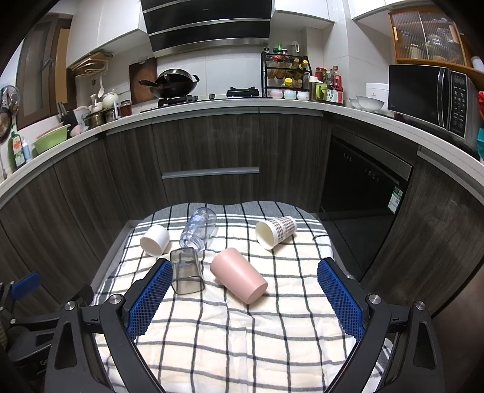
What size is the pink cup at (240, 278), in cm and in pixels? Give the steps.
Actual size ≈ 12.1 cm
Edges: (216, 253), (259, 298)
Size in the image = √((259 - 216)² + (298 - 253)²) = 62 px
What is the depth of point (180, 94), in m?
1.02
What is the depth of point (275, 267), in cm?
41.6
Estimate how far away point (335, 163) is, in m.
0.89
